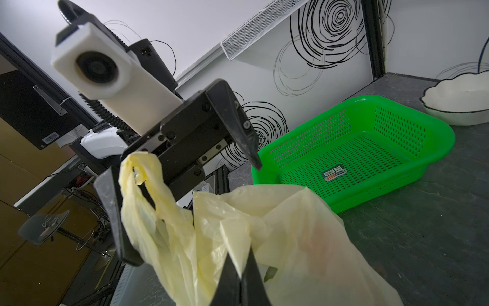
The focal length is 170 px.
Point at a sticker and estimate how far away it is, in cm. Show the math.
Location: (337, 171)
Edges: (324, 177), (344, 168)
Size in pixels = sqrt((344 - 324)^2 + (177 - 168)^2) = 22 px
True size: about 5.6 cm
Distance = focal length * true size / size in pixels = 170 * 5.6 / 22 = 43.3 cm
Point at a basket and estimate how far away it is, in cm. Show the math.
Location: (369, 145)
Edges: (332, 107), (371, 199)
Size in pixels = sqrt((371 - 332)^2 + (199 - 107)^2) = 100 px
True size: about 25.4 cm
Distance = focal length * true size / size in pixels = 170 * 25.4 / 100 = 43.2 cm
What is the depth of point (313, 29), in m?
0.597
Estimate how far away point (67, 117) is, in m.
0.671
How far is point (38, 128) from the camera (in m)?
0.642
